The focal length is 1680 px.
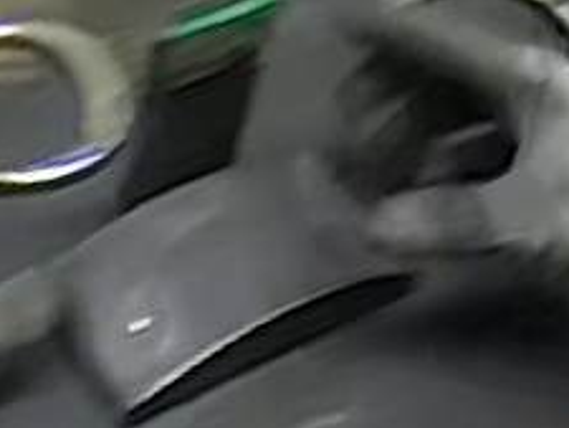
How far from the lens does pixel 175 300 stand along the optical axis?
0.541 meters

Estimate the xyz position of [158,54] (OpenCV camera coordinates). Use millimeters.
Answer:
(-38, -48, 501)

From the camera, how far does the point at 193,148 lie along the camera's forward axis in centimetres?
56.2

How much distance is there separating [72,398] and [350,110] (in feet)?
0.446

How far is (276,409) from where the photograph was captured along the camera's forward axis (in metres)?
0.547

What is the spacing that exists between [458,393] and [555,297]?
0.216 ft

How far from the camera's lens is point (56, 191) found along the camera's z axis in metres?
0.585

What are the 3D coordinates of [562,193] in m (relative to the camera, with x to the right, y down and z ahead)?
(0.081, -0.006, 0.507)

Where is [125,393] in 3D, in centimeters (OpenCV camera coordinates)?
(-5.0, 5.6, 52.4)

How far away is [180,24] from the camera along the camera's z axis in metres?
0.500

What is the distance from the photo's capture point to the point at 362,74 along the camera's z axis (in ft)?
1.871

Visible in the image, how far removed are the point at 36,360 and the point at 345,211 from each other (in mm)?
116

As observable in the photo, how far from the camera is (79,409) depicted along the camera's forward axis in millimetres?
533

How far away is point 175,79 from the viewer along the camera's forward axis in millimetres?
510

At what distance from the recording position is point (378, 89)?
57.2 cm
